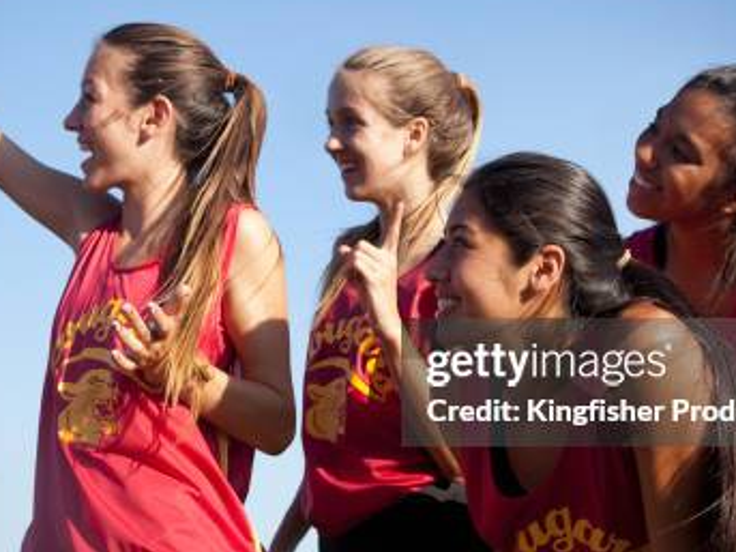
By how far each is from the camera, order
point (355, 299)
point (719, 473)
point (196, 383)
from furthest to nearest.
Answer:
point (355, 299) → point (196, 383) → point (719, 473)

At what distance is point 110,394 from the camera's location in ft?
14.9

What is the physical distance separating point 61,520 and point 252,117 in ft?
4.36

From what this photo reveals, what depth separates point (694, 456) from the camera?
12.5 feet

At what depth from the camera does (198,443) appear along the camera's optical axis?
14.8 feet

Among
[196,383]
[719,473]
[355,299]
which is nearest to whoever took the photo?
[719,473]

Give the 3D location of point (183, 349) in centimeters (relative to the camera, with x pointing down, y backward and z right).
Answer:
(19, -445, -49)

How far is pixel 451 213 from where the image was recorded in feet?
14.4

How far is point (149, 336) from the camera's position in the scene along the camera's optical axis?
4.32 metres

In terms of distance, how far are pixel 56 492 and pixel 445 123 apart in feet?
6.15

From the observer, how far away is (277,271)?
4807 mm

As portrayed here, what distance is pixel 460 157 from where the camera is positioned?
222 inches

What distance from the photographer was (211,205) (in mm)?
4804

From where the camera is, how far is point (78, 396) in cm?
459

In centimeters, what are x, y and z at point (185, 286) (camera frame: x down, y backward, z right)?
(3, -447, -49)

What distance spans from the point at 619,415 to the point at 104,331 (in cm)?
151

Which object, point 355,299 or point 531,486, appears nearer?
point 531,486

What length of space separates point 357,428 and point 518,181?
1.29 meters

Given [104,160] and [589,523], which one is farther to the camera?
[104,160]

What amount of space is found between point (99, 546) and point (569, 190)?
1.53 metres

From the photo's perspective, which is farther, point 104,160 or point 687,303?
point 104,160

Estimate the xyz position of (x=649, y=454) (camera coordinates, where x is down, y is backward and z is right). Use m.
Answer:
(0.40, -3.81, 0.63)

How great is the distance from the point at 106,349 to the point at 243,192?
2.18 ft
